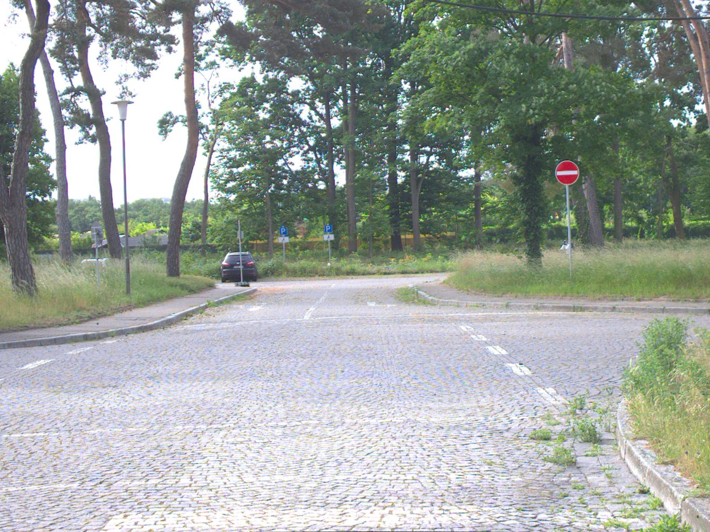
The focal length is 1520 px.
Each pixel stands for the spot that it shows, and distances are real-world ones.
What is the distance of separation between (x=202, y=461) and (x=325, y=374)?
22.8 feet

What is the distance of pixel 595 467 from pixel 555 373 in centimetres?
679

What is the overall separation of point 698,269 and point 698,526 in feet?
86.2

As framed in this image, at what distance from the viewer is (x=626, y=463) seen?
33.6 feet

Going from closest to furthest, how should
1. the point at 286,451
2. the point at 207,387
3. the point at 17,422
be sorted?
1. the point at 286,451
2. the point at 17,422
3. the point at 207,387

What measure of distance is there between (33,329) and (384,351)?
1106 centimetres

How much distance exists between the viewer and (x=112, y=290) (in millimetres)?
38867

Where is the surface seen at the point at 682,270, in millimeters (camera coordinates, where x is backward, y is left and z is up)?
(-33803, -7310, -91)

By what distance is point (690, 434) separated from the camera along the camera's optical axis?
31.7 ft

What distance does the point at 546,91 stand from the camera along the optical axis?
129ft

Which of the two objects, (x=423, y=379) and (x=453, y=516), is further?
(x=423, y=379)

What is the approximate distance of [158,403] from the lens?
14.8m

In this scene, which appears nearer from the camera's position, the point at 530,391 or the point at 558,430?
the point at 558,430

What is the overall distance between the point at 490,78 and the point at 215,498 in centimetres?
3339

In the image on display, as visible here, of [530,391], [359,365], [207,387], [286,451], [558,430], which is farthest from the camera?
[359,365]

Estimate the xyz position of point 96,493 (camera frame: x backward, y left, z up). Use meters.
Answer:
(-9.55, 1.62, -1.41)

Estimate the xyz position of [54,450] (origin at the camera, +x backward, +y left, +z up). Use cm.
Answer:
(-1172, 231, -141)

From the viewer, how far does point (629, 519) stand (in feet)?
27.8

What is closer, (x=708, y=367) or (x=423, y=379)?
(x=708, y=367)

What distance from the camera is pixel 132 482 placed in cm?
981

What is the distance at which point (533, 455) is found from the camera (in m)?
10.9

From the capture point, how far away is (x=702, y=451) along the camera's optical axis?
8753 millimetres

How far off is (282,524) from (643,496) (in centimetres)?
232
